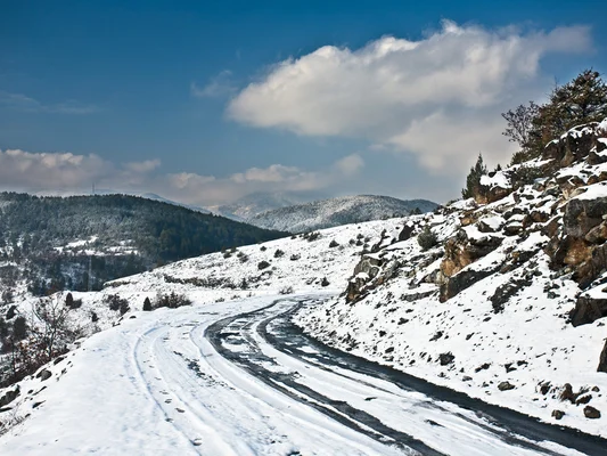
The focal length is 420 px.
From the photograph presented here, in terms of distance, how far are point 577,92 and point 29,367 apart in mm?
34548

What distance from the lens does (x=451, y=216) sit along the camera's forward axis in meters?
26.9

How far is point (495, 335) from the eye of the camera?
40.4 feet

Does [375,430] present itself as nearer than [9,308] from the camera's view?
Yes

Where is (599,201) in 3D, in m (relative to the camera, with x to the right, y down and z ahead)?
(8.79, -0.79, 12.49)

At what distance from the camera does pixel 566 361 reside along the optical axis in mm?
9697

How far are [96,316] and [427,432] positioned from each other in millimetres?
55422

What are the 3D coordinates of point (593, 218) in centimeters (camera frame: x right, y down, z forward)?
(868, -28, 1258)

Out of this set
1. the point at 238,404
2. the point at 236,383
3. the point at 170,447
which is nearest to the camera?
the point at 170,447

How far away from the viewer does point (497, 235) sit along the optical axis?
1773cm

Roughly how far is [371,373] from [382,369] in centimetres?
67

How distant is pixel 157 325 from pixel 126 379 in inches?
469

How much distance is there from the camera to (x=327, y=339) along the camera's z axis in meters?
19.3

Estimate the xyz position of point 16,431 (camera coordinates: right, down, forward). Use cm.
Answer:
(-592, 419, 845)

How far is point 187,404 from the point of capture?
951 centimetres

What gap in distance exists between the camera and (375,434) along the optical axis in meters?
7.60

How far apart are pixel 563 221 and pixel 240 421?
475 inches

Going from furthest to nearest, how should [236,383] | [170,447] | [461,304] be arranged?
[461,304] > [236,383] > [170,447]

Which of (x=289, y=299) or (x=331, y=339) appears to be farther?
(x=289, y=299)

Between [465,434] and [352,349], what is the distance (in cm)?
926

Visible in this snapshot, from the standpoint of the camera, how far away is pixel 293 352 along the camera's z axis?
1582cm

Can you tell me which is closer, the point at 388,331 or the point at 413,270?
the point at 388,331

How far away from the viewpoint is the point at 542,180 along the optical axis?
19.4 metres
